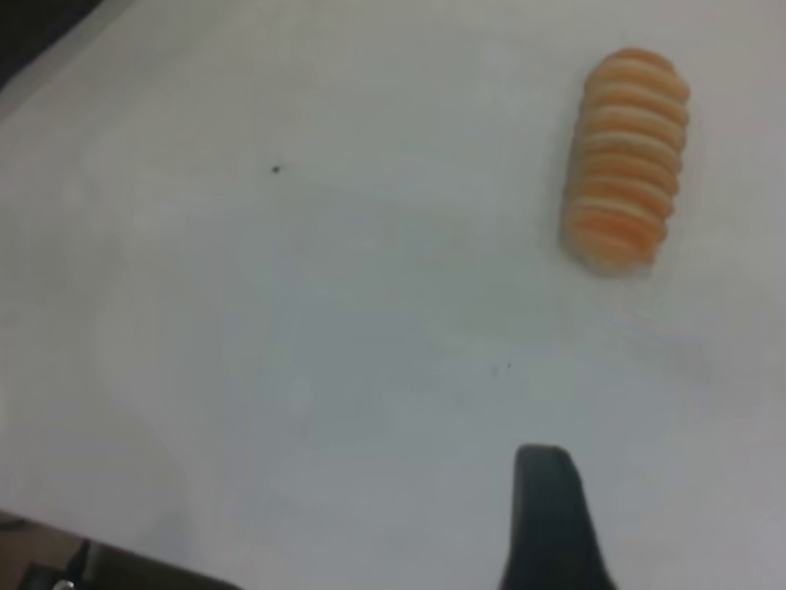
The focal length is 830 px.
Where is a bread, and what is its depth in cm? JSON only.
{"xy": [626, 161], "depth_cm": 47.5}
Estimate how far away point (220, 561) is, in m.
0.438
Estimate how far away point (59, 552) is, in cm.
44.4
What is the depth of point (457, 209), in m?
0.515
